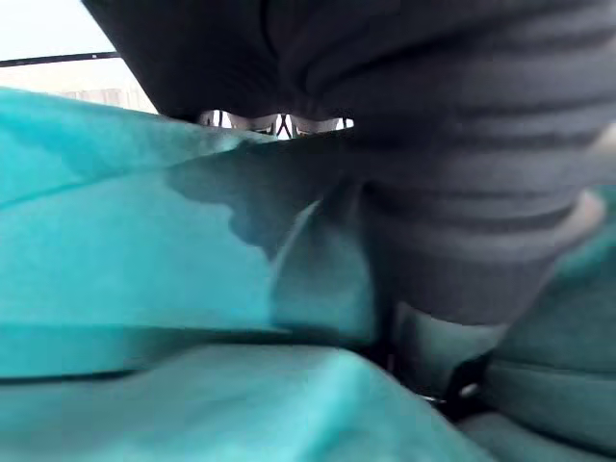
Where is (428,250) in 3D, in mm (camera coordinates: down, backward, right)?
(2, -66, 26)

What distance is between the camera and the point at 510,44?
0.135ft

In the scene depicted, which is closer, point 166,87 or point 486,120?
point 486,120

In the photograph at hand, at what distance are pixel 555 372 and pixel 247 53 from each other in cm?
9.6

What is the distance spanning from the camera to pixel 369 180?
2.69 inches

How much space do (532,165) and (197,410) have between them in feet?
0.273

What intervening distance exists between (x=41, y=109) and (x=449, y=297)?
0.403ft

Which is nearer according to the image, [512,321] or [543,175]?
[543,175]

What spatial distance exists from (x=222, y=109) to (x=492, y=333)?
95mm

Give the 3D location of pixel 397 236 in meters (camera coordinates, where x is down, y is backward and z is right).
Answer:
(-0.001, -0.071, 0.020)

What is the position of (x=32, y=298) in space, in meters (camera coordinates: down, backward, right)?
(0.014, -0.071, -0.069)

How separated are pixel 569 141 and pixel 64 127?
121mm

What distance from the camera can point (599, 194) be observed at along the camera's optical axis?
0.056m

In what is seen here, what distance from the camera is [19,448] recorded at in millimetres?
47

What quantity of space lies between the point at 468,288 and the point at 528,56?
45 millimetres

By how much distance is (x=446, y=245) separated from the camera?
0.063 m

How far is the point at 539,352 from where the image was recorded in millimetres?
68

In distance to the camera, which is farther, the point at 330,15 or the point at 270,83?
the point at 270,83

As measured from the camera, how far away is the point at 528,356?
0.070 meters

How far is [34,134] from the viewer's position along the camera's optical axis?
3.24 inches

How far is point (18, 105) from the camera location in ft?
0.265
